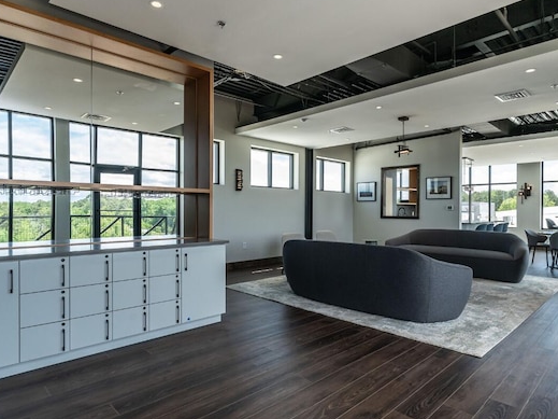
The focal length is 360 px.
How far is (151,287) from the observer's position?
363 cm

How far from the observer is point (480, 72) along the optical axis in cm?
429

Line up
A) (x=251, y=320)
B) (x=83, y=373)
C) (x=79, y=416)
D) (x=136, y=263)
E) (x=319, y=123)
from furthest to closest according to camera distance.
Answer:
(x=319, y=123), (x=251, y=320), (x=136, y=263), (x=83, y=373), (x=79, y=416)

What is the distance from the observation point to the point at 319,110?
623 cm

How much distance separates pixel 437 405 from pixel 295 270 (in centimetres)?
304

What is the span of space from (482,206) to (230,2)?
1340cm

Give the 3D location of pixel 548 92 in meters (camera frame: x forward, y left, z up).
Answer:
(5.02, -3.86, 1.68)

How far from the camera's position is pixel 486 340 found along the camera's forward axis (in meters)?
3.39

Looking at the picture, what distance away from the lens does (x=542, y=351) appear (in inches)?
124

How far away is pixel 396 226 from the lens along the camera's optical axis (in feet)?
32.5

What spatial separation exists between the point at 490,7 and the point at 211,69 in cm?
294

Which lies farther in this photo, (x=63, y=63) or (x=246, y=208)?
(x=246, y=208)

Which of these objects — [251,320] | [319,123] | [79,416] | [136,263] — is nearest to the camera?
[79,416]

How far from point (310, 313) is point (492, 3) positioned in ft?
11.8

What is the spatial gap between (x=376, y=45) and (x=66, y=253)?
3589 mm

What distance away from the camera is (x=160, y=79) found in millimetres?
4421

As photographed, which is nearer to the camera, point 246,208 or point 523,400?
point 523,400

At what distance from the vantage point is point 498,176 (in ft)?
43.7

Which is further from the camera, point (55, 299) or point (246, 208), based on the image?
point (246, 208)

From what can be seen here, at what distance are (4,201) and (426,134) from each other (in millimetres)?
8785

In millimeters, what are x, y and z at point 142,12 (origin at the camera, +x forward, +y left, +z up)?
(3274, 1198, 1733)

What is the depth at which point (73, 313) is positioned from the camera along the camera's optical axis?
3.15 m

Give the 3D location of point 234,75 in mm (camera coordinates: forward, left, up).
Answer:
(6024, 716, 2192)
